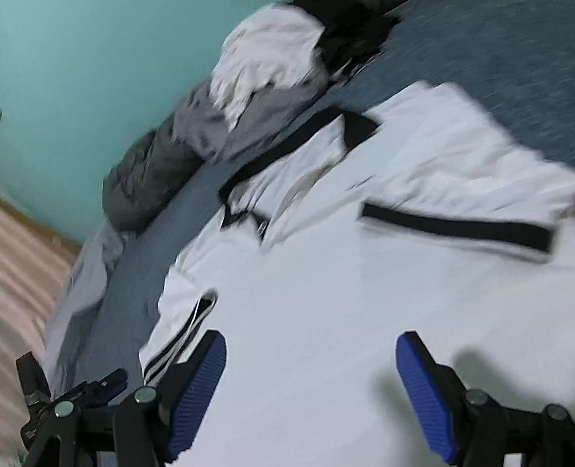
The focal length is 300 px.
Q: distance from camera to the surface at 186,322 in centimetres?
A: It's 36.2 cm away.
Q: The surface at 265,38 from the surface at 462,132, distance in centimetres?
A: I'd say 56.2 cm.
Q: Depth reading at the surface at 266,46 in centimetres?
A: 58.9 cm or so.
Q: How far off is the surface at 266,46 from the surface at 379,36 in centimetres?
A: Just about 24.7 cm.
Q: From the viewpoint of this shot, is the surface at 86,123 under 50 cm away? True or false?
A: false
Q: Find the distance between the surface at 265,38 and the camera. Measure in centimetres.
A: About 58.6 cm.
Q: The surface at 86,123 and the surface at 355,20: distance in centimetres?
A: Roughly 129.7 cm.
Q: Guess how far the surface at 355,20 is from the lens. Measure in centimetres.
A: 53.8 cm, roughly.
